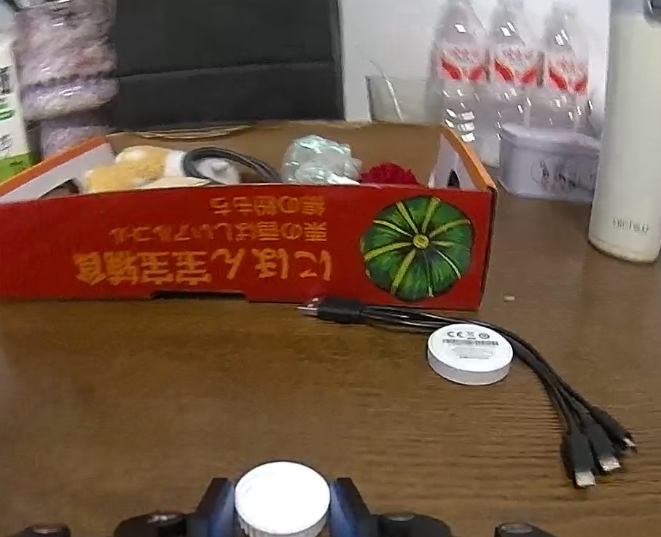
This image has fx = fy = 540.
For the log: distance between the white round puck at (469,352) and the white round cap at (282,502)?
It's about 13.9 cm.
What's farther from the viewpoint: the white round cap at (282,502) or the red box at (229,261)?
The red box lies farther out.
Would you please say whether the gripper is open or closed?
Closed around a white round object.
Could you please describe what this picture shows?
A gripper holds a white round object over a brown wooden table with a red cardboard box of assorted items, a black multi-ended cable, a white disc, and bottles and containers in the background.
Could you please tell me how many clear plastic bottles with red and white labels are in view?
There are three clear plastic bottles with red and white labels.
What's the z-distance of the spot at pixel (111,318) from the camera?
About 28.9 cm.
